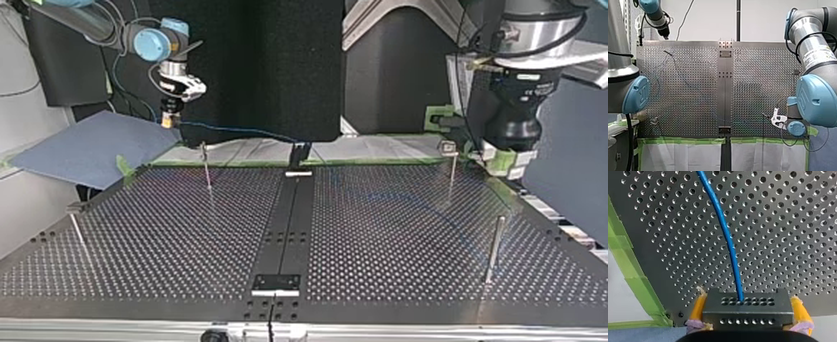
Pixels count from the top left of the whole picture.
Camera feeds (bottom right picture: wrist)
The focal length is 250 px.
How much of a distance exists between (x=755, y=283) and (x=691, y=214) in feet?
0.565

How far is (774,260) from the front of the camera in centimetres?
42.3

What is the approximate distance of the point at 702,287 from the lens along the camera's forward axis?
0.476m

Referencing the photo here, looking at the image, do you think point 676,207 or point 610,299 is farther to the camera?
point 610,299

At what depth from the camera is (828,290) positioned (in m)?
0.447

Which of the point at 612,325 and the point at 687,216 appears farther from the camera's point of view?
the point at 612,325

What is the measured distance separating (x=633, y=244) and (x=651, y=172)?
0.440 feet

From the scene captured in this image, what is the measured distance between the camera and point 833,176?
32.4cm

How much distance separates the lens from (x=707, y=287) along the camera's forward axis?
1.560 feet

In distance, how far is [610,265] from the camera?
47.3 cm

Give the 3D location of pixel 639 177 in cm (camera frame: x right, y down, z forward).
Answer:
(-11.2, -10.7, 36.0)

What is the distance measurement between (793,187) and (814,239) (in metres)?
0.091

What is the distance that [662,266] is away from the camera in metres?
0.457

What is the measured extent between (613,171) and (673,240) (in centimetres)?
12.6

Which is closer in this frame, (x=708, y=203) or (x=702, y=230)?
(x=708, y=203)

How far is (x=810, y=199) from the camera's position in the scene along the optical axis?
0.349 meters

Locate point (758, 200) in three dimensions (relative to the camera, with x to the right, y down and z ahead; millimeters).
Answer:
(52, -82, 362)

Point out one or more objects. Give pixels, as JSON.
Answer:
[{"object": "blue cable", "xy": [723, 226]}, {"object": "connector", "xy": [747, 312]}]
